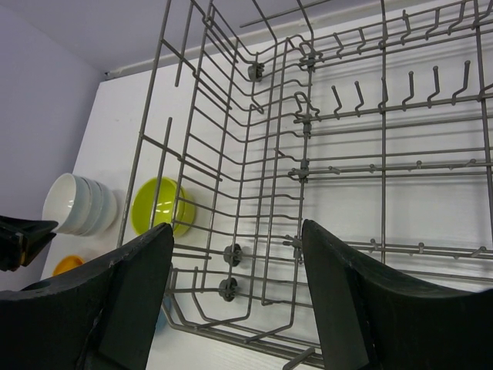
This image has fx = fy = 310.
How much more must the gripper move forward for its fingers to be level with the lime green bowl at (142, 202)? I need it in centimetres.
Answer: 25.7
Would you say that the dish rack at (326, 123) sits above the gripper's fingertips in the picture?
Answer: Yes.
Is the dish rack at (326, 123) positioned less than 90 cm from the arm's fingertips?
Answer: Yes.
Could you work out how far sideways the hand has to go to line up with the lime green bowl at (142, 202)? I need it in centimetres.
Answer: left 18.6
